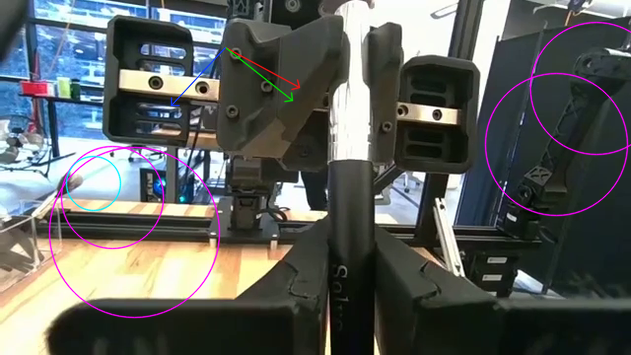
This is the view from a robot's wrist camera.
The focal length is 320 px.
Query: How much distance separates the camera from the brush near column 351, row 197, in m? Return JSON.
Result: {"estimate_m": 0.09}
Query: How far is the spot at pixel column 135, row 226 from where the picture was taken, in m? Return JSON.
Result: {"estimate_m": 0.57}
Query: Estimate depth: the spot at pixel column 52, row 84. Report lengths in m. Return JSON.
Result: {"estimate_m": 3.36}
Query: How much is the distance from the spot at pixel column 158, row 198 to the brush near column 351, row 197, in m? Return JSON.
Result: {"estimate_m": 2.43}
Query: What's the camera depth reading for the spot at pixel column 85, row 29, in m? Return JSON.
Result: {"estimate_m": 3.72}
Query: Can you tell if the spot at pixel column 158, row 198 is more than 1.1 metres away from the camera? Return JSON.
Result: {"estimate": true}
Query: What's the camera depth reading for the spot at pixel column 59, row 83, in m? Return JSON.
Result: {"estimate_m": 3.37}
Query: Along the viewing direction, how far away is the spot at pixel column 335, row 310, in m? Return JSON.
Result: {"estimate_m": 0.09}
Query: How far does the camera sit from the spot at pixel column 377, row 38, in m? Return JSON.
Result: {"estimate_m": 0.09}
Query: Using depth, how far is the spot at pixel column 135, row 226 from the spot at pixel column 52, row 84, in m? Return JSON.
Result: {"estimate_m": 3.91}
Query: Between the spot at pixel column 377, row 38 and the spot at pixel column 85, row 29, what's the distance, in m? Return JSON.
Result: {"estimate_m": 4.88}
